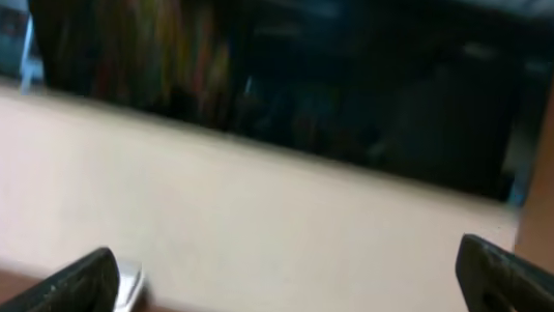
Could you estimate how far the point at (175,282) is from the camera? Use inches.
About 29.5in
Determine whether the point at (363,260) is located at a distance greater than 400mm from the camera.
Yes
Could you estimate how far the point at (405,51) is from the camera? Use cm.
About 72.9cm
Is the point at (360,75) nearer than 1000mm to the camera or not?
Yes
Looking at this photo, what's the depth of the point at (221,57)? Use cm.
About 72.9cm
